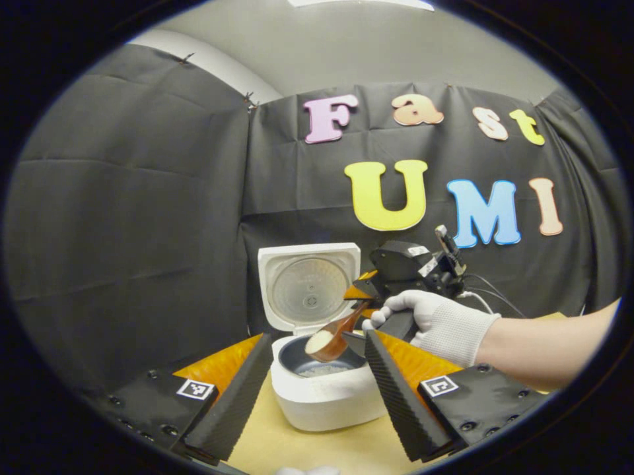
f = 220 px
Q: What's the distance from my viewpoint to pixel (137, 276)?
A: 19.7 in
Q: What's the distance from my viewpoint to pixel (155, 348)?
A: 19.2 in
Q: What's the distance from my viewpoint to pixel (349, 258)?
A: 21.2 in
